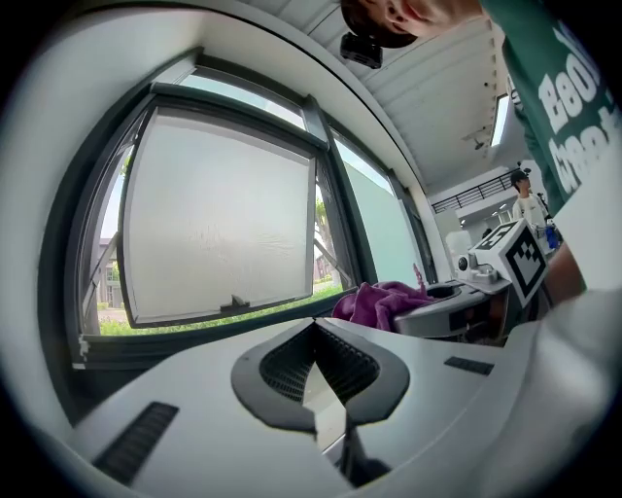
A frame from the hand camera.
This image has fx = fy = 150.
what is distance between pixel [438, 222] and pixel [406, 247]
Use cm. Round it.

~148 centimetres

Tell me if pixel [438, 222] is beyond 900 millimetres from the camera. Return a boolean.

true

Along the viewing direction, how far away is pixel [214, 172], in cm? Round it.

~44 centimetres

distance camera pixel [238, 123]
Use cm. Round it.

~44 centimetres

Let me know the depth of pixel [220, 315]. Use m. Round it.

~0.42 metres

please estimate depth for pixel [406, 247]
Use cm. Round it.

~149 centimetres

